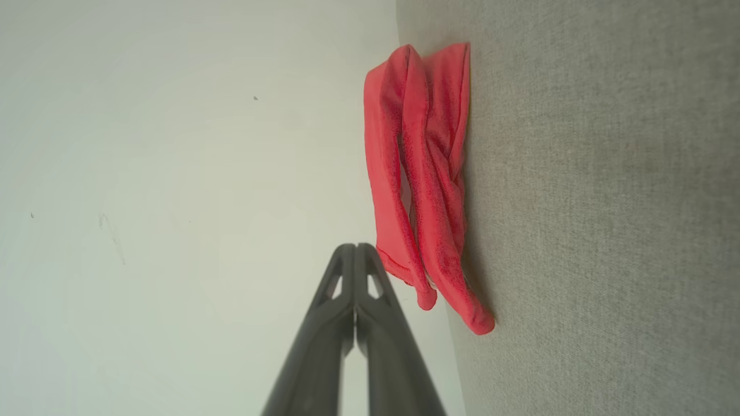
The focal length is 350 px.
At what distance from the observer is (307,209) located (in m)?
0.569

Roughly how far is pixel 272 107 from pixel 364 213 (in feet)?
0.713

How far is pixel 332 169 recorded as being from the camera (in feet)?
1.867

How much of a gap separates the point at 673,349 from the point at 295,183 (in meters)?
0.510

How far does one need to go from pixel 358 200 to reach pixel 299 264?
146mm

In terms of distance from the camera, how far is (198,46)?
507 millimetres

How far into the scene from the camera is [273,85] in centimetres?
54.0

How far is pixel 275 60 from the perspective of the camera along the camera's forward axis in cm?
53.5

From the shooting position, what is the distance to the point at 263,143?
1.794ft

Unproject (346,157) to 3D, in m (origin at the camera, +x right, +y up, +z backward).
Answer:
(-0.038, 0.081, -0.570)

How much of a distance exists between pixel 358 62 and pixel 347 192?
199mm

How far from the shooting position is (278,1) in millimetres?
524

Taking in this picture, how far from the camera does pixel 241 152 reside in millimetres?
541

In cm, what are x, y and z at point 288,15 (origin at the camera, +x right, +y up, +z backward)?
(-11.9, 28.0, -52.9)

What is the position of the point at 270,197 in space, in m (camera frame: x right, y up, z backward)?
(-0.160, 0.017, -0.558)

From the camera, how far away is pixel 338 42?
54.7 cm

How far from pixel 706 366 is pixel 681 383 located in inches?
0.49

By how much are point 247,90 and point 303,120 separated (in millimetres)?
91
